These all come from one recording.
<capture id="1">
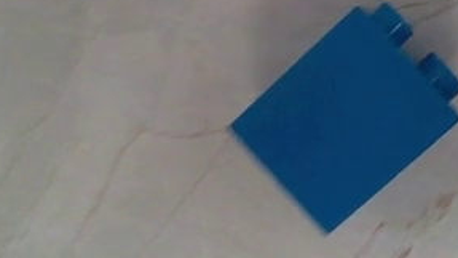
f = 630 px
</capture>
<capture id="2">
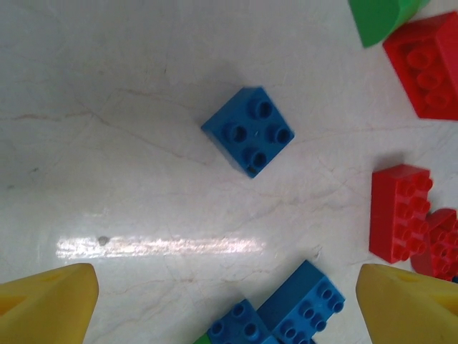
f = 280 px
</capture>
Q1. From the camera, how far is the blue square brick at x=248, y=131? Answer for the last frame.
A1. Estimated at 12.8cm.

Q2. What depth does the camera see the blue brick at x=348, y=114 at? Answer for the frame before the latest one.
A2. Estimated at 13.1cm.

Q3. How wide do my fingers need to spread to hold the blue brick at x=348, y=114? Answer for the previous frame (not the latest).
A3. It's about 3.8cm across.

